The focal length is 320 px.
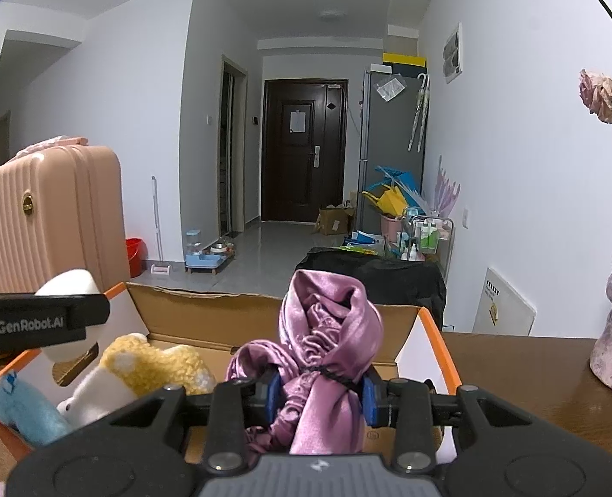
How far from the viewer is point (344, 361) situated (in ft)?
0.36

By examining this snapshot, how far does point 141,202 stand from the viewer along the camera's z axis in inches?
101.18

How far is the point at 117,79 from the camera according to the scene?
7.448ft

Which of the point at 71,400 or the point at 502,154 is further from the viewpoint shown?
the point at 502,154

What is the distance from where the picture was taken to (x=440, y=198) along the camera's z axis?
2.01 meters

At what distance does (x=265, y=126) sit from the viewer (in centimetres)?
440.5

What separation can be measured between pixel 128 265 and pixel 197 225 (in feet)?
8.63

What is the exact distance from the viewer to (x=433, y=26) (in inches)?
81.85

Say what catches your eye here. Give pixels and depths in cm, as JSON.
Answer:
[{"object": "fluffy yellow plush", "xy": [156, 361], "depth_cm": 22.0}, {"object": "open cardboard box", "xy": [260, 320], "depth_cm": 31.4}, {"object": "crumpled mauve satin cloth", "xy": [324, 359], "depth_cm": 11.2}]

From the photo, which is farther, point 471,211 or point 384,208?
point 384,208

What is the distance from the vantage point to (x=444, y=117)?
1.97m

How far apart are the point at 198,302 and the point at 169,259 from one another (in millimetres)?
2630

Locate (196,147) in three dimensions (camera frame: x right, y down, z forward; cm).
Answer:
(-98.8, -93.4, 271.4)

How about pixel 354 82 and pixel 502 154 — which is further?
pixel 354 82

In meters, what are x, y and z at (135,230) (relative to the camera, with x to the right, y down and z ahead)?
(-1.555, -0.208, 2.649)

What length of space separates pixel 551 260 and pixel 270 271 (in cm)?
231.8

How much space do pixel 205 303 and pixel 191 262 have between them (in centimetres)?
253.2

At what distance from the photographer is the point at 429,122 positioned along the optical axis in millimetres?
2384
